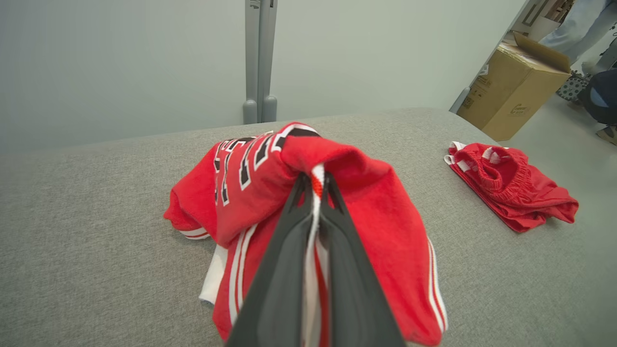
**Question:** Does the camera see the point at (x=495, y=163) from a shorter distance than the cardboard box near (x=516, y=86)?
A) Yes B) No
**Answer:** A) Yes

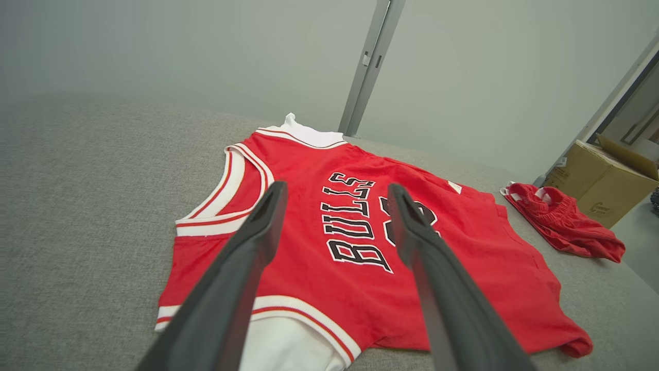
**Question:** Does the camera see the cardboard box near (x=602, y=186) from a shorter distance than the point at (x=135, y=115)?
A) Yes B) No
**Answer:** B) No

